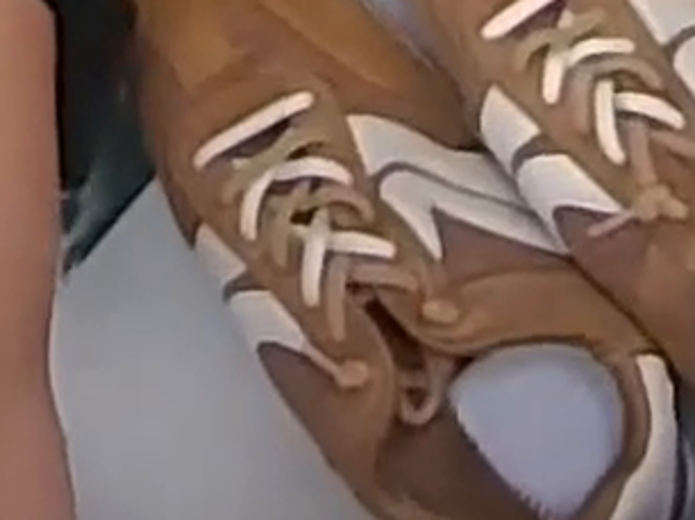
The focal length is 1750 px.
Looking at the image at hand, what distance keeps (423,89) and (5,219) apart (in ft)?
0.67

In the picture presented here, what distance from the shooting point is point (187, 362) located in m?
0.59

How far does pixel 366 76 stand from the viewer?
55.8 cm

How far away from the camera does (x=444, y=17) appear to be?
56.5 centimetres

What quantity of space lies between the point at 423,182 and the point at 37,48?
156mm

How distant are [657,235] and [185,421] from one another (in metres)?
0.17

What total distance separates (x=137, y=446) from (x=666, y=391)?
17.8 centimetres

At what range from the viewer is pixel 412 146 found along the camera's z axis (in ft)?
1.88

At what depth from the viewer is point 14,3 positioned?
0.45 metres

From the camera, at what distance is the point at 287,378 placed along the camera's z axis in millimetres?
559

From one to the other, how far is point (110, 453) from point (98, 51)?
0.14 m

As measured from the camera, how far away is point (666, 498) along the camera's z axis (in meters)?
0.54

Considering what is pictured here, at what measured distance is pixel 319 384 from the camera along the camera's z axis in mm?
549

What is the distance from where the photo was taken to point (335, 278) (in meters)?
0.54

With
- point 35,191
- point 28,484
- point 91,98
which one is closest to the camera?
point 28,484

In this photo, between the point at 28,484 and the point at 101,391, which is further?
the point at 101,391

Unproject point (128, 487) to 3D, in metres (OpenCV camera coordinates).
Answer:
(-0.074, 0.077, 0.593)

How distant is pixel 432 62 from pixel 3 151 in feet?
0.64

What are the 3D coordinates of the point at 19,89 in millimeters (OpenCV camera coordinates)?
(-82, -43, 442)

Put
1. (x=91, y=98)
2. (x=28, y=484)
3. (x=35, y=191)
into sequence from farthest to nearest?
1. (x=91, y=98)
2. (x=35, y=191)
3. (x=28, y=484)

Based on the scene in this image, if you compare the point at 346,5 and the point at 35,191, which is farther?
the point at 346,5

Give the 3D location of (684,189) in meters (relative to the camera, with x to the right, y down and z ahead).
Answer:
(0.103, -0.021, 0.531)

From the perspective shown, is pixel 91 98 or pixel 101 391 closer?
pixel 91 98
